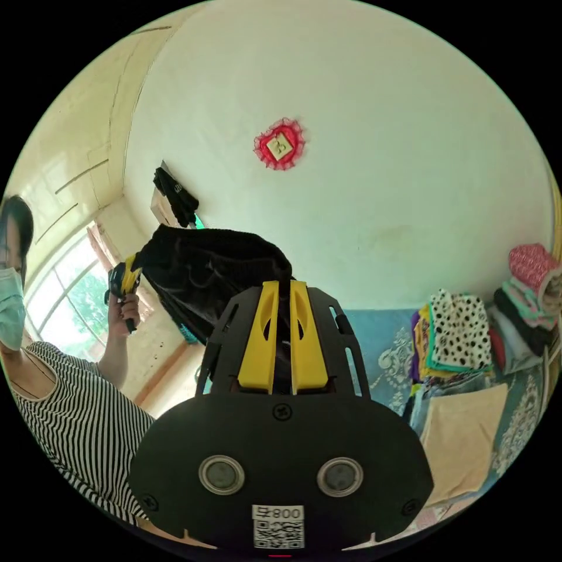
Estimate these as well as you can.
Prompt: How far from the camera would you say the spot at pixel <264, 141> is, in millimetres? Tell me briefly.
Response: From the lens, the spot at pixel <264, 141> is about 675 millimetres away.

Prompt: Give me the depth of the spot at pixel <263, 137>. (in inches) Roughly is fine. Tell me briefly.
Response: The camera sees the spot at pixel <263, 137> at a depth of 26 inches.

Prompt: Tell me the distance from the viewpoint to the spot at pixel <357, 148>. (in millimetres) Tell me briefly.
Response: From the lens, the spot at pixel <357, 148> is about 510 millimetres away.

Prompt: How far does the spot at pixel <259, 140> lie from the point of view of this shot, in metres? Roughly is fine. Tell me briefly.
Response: The range from the camera to the spot at pixel <259, 140> is 0.68 metres.

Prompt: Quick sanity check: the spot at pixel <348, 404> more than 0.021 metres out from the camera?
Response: Yes

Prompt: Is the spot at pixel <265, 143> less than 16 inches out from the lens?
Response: No

